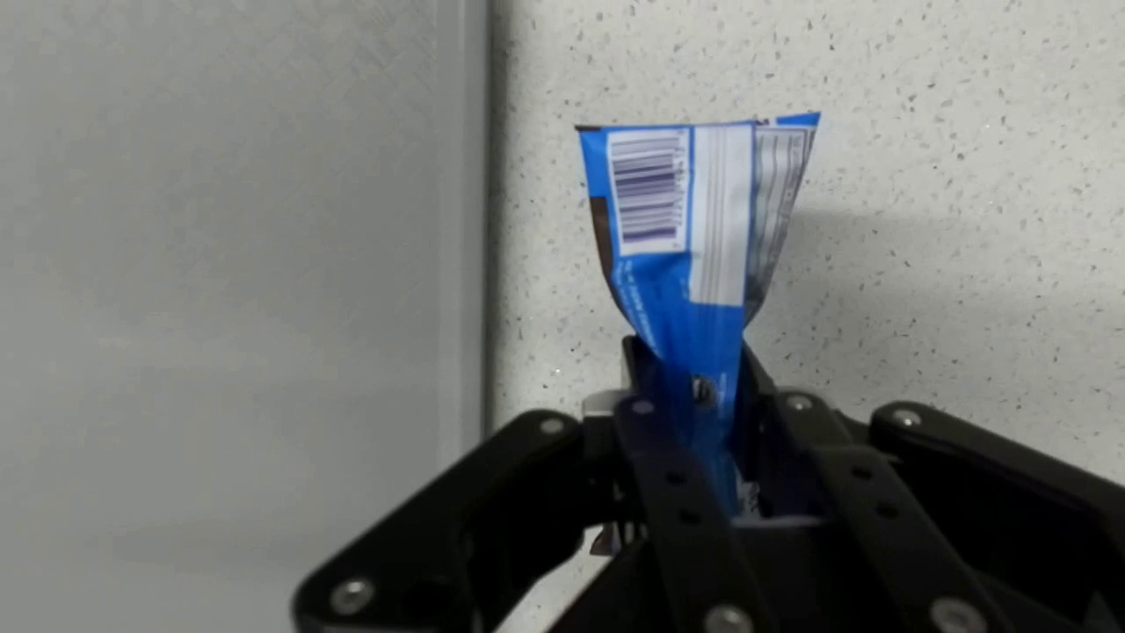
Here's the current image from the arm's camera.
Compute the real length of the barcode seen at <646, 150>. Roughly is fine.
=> Probably 3 cm.
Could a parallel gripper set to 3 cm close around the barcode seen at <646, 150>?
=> yes
